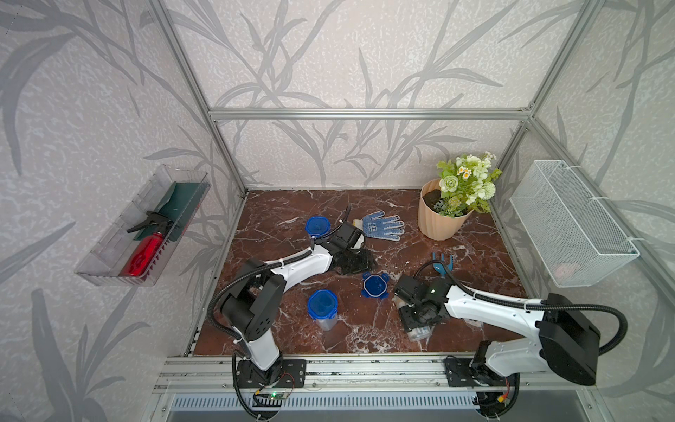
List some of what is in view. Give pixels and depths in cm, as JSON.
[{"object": "aluminium frame post", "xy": [200, 94], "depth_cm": 88.7}, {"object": "green white artificial flowers", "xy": [467, 183], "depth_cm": 87.3}, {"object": "red spray bottle", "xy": [142, 255], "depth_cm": 59.7}, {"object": "green mat in tray", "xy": [182, 199], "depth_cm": 77.5}]
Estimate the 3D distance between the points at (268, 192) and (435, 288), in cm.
90.8
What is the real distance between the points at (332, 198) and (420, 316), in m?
0.674
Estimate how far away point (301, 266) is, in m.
0.557
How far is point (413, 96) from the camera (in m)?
0.937
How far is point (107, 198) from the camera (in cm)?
59.7
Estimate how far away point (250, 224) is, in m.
1.101
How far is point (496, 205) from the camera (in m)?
1.229
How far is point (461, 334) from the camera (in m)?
0.822
